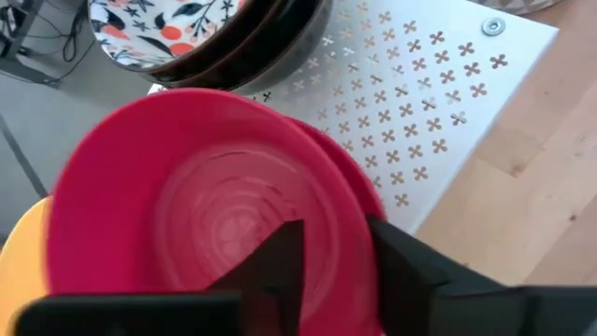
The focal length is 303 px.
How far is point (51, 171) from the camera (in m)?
1.979
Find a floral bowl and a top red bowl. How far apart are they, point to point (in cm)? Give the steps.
Floral bowl: at (160, 27), depth ≈ 16.2 cm
Top red bowl: at (187, 224), depth ≈ 12.3 cm
Offset across the image ≈ 10.4 cm
Depth offset = 16.2 - 12.3 = 3.9 cm
Straight-line distance = √(offset across the image² + depth offset²) = √(10.4² + 3.9²) = 11.1 cm
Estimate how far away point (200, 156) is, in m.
0.118
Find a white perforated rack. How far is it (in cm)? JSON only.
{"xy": [421, 111], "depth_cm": 15.0}
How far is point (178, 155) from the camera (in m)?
0.116
